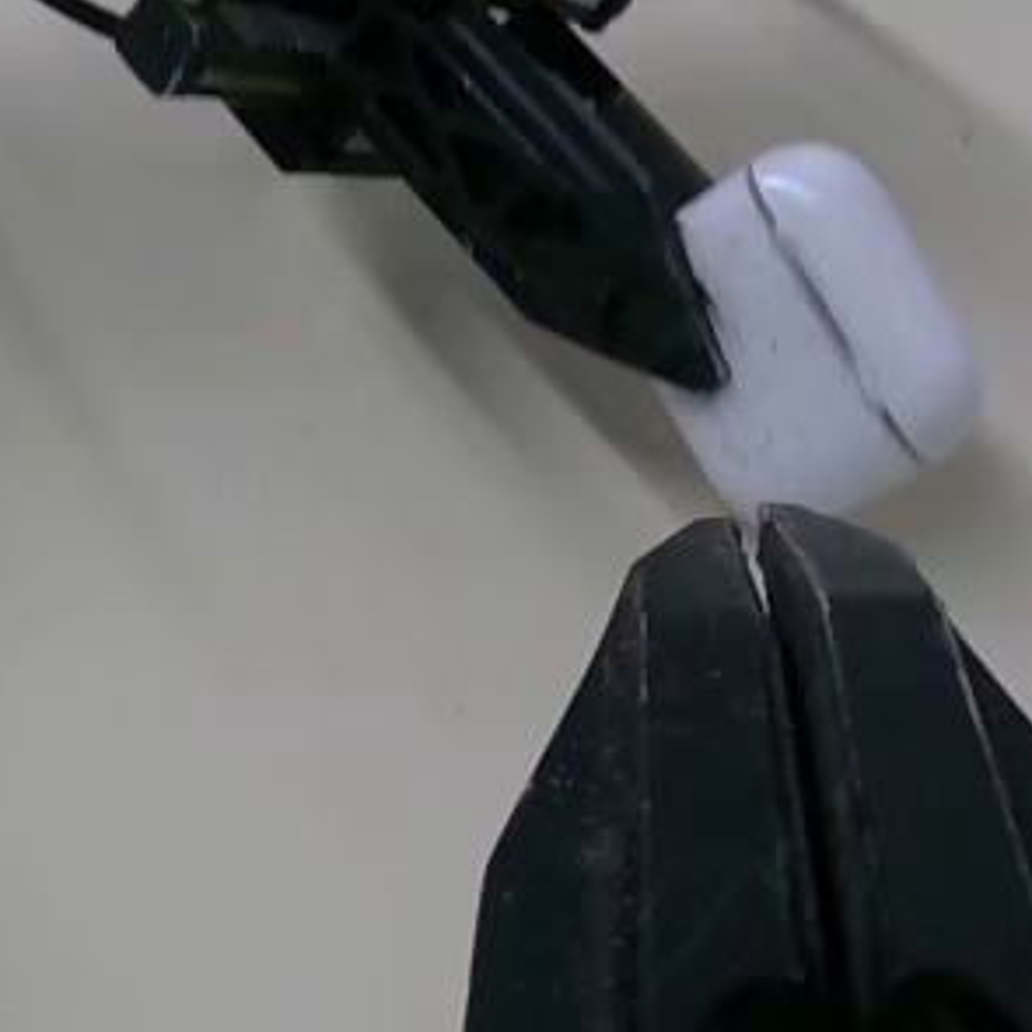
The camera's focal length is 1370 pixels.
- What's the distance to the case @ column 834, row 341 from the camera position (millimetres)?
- Around 193 mm.
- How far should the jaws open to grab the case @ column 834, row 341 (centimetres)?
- roughly 4.2 cm
